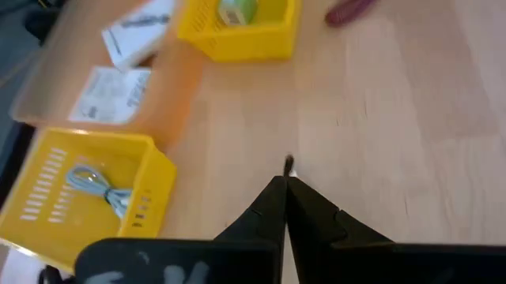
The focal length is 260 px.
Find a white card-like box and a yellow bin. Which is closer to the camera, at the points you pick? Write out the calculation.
White card-like box: pixel (132, 36), depth ≈ 31.9 cm
Yellow bin: pixel (57, 218), depth ≈ 26.7 cm
Comparison: 26.7 < 31.9
Answer: yellow bin
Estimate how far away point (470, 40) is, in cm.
20.5
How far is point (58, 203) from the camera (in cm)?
26.9
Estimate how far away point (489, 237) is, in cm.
15.8
